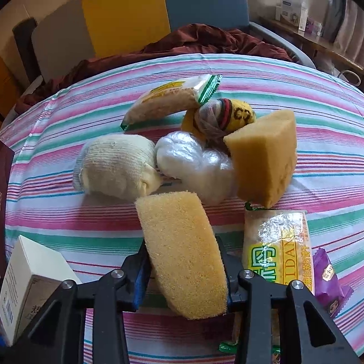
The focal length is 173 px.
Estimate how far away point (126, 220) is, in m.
0.141
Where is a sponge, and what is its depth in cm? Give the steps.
Position in the image: (182, 252)
Edge pixels: (152, 265), (218, 245)
Size in pixels = sqrt((218 - 152)**2 + (265 - 245)**2) = 69 px
Physical size ~ 3.2 cm
Depth = focal length * physical size / size in pixels = 173 * 3.2 / 69 = 8.0 cm
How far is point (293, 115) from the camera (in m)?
0.103
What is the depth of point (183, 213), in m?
0.083
